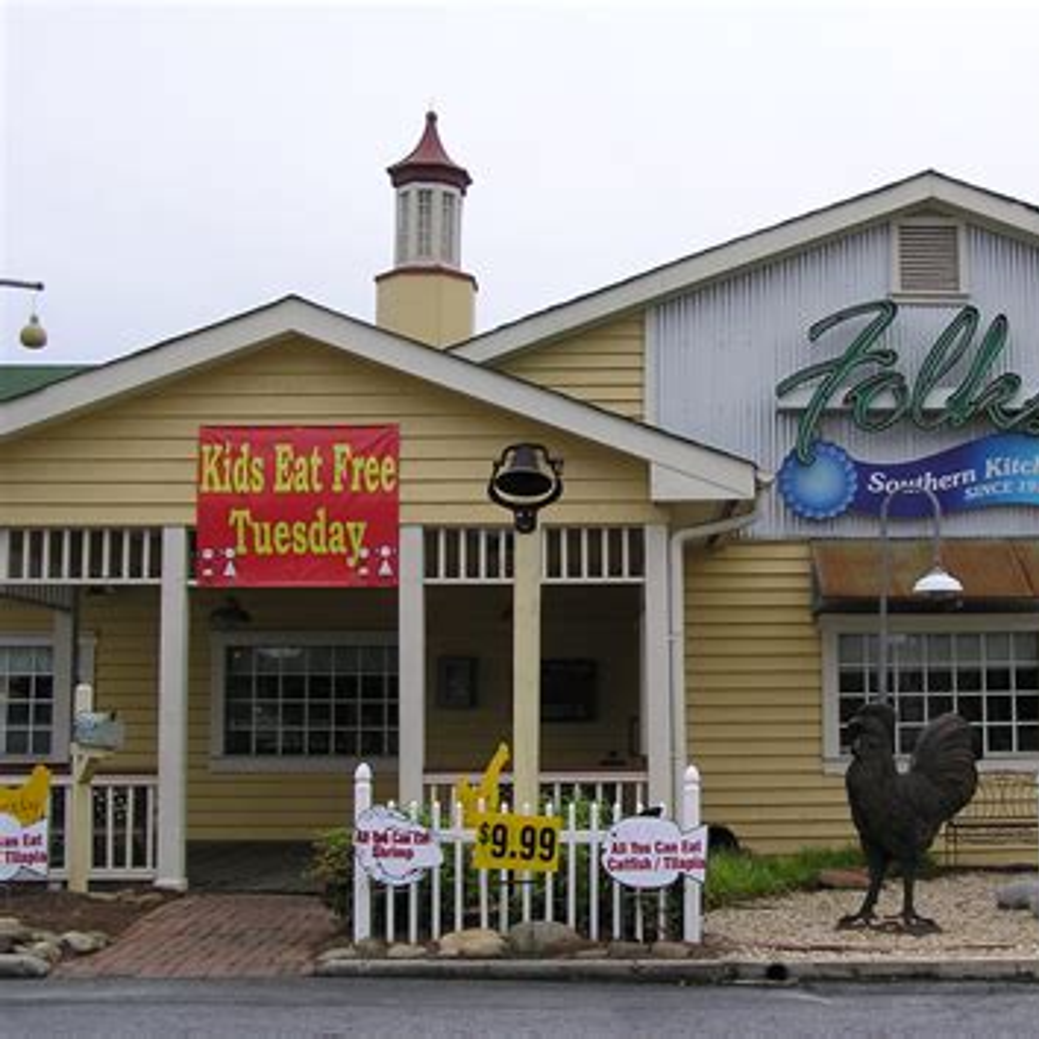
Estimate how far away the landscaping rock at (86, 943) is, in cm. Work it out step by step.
Edges: (59, 942), (108, 942)
Physical size ≈ 30.5 cm
Size in pixels = 108 − 59 = 49 px
Focal length ≈ 1690 px
Depth = focal length × physical size ÷ size in pixels = 1690 × 30.5 ÷ 49 = 1051.9 cm
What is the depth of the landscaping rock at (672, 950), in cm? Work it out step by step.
Edges: (650, 949), (694, 951)
Physical size ≈ 25.6 cm
Size in pixels = √((694 − 650)² + (951 − 949)²) = 44 px
Depth = focal length × physical size ÷ size in pixels = 1690 × 25.6 ÷ 44 = 983.3 cm
